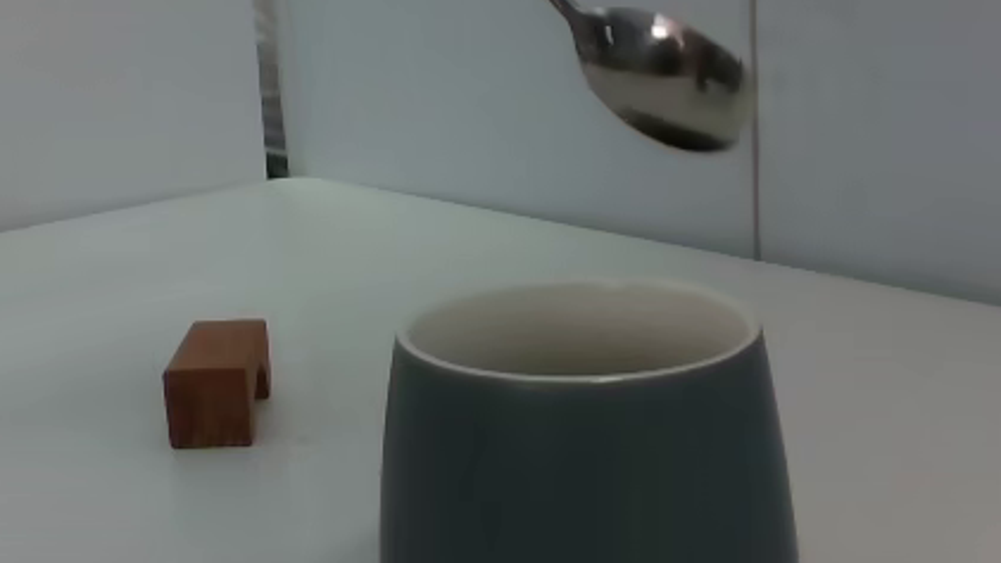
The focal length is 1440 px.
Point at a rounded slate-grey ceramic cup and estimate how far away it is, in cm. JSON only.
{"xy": [586, 545], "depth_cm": 29.0}
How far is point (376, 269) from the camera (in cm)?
75.5
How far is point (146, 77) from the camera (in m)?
0.960
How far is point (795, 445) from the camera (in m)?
0.479
